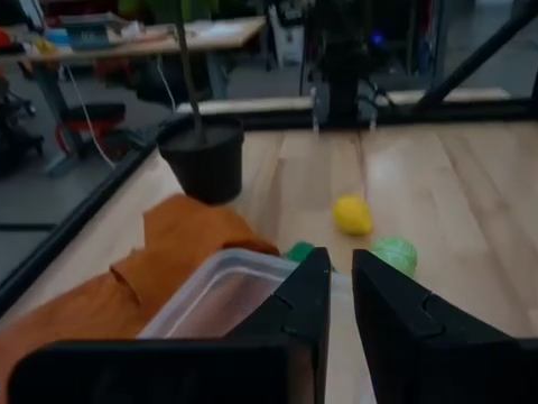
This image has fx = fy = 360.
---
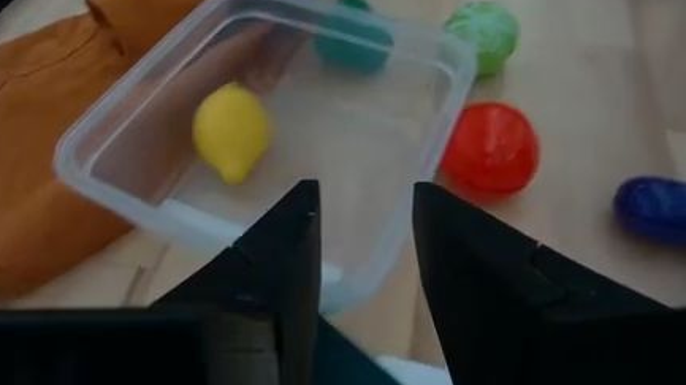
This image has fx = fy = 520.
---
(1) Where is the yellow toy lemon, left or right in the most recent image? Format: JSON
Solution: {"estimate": "left"}
